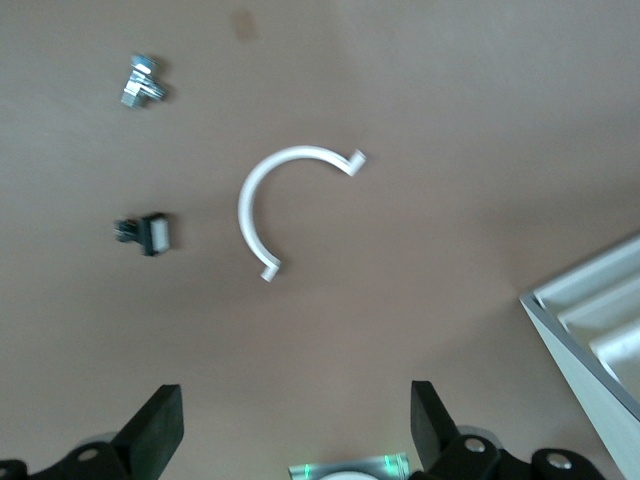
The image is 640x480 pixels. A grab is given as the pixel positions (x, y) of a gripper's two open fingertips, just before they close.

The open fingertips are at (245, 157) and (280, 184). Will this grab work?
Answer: Yes

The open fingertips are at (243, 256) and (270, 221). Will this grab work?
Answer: Yes

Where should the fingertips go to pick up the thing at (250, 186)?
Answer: [[246, 168], [268, 185]]

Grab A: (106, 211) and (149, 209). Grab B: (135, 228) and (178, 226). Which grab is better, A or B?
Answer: B

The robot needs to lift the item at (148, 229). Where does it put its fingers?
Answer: [[131, 233], [183, 237]]

